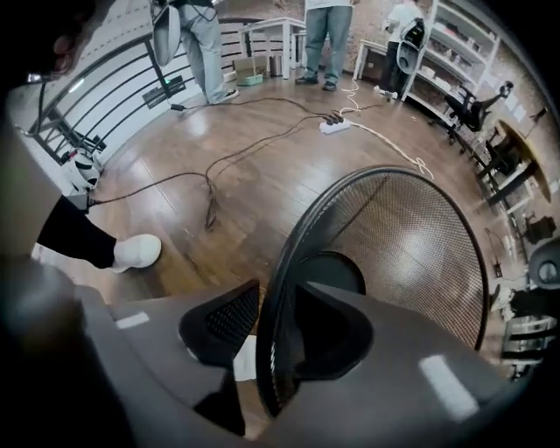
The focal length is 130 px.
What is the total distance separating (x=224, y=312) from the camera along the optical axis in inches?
2.40

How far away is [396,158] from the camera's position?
463mm
